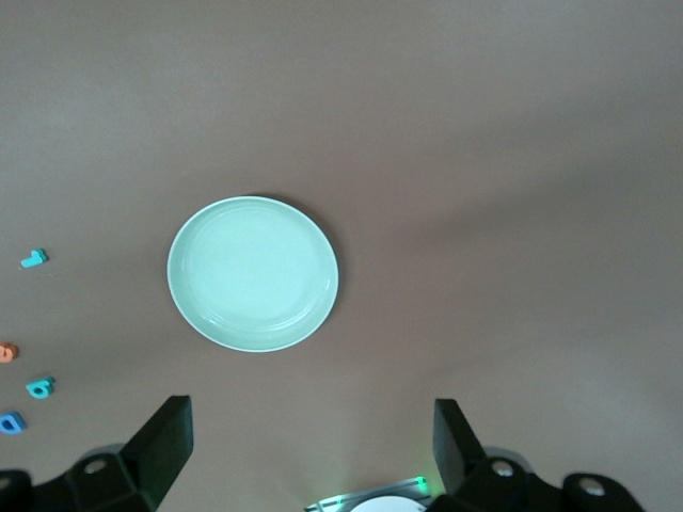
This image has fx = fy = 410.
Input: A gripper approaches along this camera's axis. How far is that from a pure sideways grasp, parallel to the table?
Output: 69°.
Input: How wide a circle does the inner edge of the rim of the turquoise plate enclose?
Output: 7 inches.
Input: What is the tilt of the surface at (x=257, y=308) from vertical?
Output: 88°.
